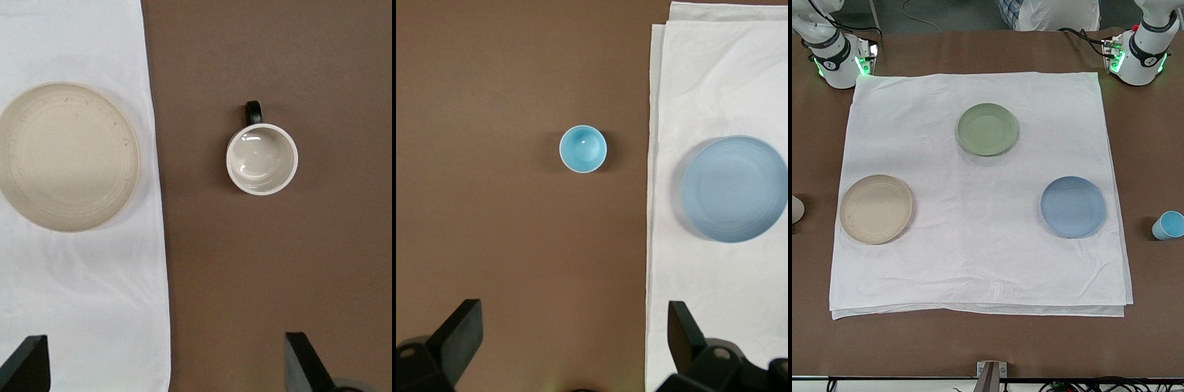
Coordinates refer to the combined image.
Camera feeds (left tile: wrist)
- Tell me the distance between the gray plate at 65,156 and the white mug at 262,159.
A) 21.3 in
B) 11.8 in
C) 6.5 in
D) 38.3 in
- B
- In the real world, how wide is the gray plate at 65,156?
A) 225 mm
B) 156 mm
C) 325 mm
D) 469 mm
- A
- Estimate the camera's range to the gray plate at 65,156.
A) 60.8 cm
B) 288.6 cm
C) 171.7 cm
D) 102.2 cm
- A
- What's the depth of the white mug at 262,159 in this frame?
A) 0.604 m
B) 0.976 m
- A
